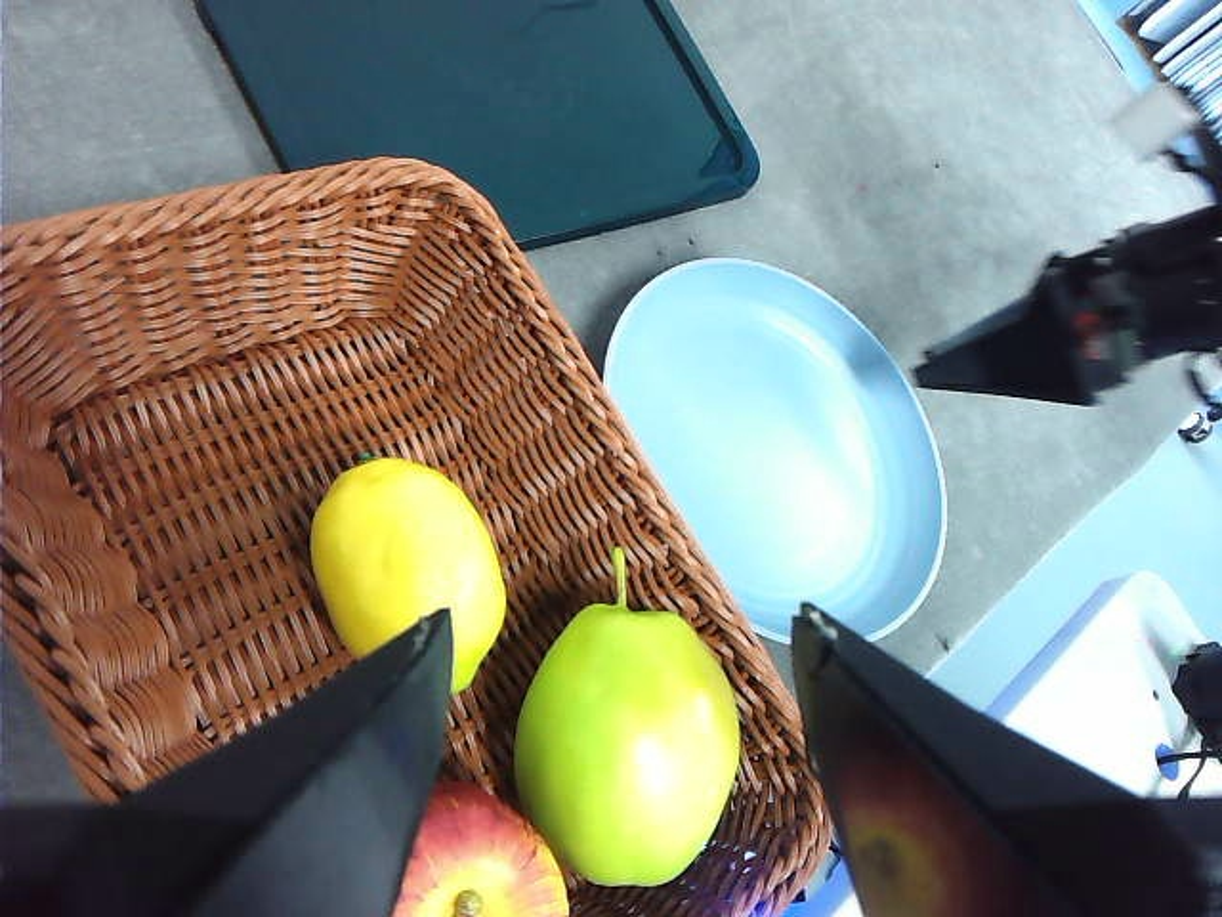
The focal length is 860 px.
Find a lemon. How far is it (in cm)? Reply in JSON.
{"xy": [407, 558], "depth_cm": 26.5}
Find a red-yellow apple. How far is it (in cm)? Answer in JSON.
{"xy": [476, 860], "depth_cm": 24.6}
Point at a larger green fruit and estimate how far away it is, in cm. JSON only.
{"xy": [627, 746], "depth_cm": 26.1}
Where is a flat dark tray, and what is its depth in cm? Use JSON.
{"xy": [476, 106], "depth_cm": 42.8}
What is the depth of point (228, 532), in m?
0.294
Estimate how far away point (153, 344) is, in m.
0.298
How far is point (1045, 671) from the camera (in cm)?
47.6
